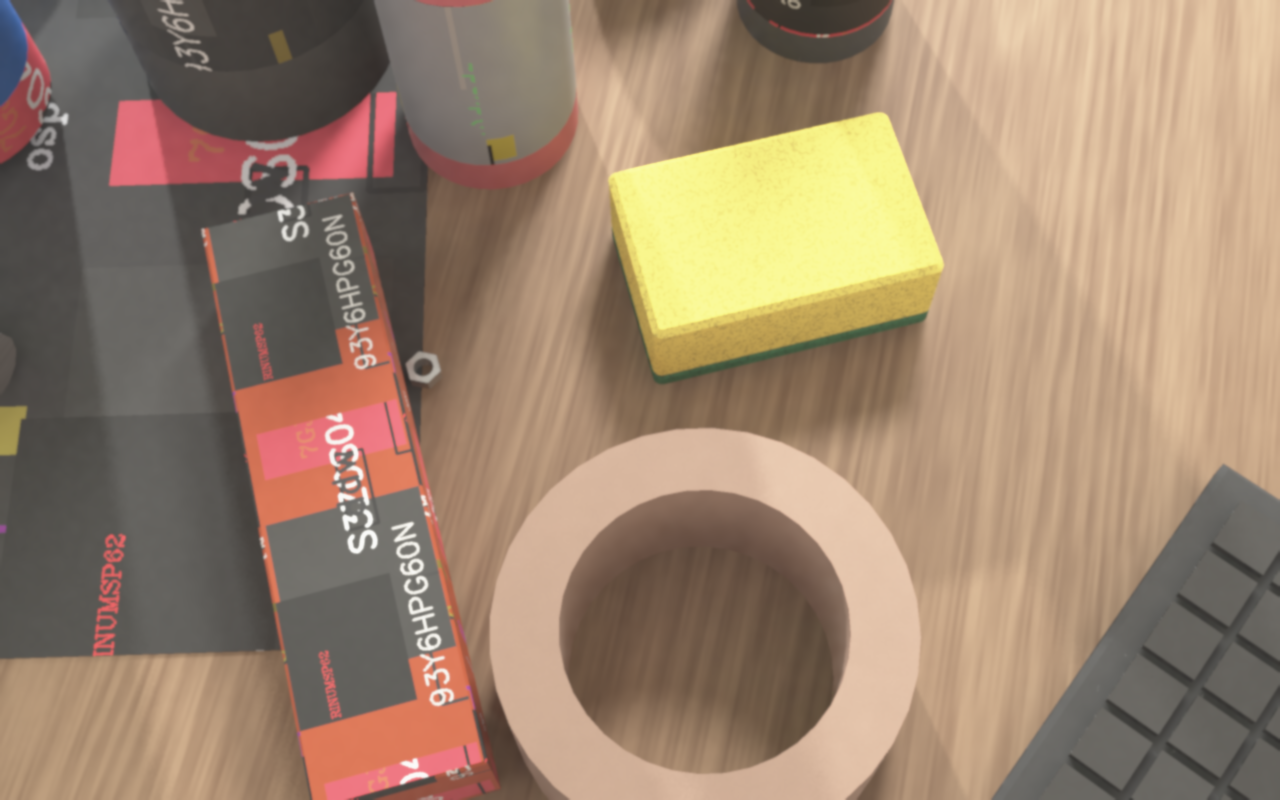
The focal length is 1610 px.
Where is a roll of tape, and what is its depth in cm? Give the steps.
Location: (721, 511)
Edges: (490, 614), (917, 614)
Apparent size = 917 - 490 = 427 px
True size ~ 11.1 cm
Distance = focal length * true size / apparent size = 1610 * 11.1 / 427 = 41.9 cm
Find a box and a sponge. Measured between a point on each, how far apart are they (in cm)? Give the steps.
Box: at (345, 512), depth ~ 44.3 cm
Sponge: at (773, 247), depth ~ 47.8 cm
Offset in the image plane ~ 14.2 cm
Depth offset = 47.8 - 44.3 = 3.5 cm
Total distance = sqrt(offset in the image plane**2 + depth offset**2) = sqrt(14.2**2 + 3.5**2) = 14.6 cm
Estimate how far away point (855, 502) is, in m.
0.433
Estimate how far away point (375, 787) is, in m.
0.413
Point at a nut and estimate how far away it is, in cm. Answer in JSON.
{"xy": [422, 361], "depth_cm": 50.1}
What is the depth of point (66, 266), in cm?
51.9
